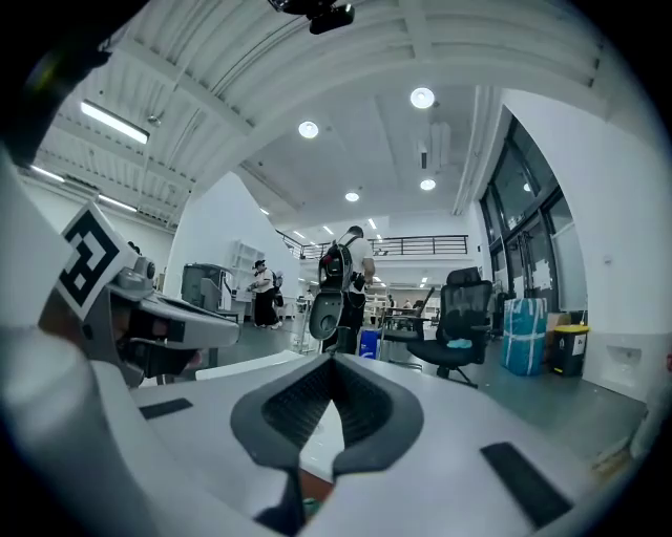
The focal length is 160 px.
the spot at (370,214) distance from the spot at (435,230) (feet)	9.0
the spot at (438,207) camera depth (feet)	17.4
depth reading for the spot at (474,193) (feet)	12.2
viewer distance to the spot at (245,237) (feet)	11.5
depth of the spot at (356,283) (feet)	4.5
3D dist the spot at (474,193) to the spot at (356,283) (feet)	17.9
